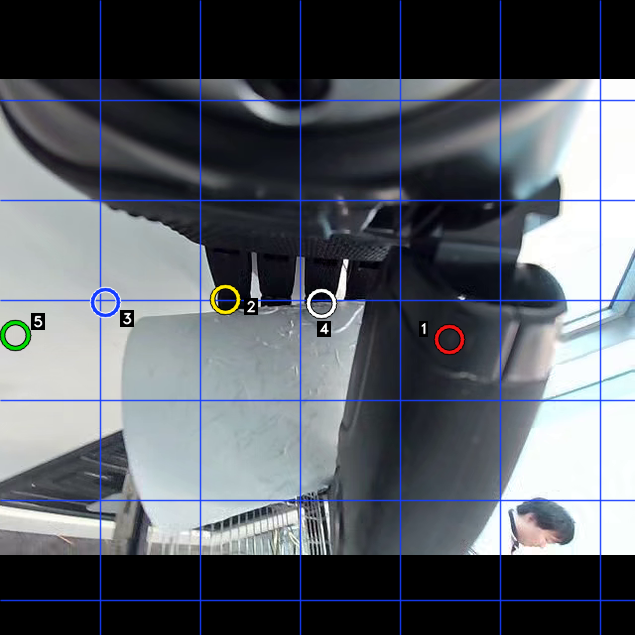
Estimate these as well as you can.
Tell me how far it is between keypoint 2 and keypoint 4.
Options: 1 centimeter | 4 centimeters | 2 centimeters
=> 4 centimeters
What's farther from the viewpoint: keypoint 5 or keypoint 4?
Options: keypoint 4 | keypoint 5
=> keypoint 5
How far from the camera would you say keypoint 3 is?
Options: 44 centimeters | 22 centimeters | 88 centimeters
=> 22 centimeters
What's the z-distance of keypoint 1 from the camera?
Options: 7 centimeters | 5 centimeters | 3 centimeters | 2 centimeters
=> 5 centimeters
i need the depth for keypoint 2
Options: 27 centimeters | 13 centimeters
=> 13 centimeters
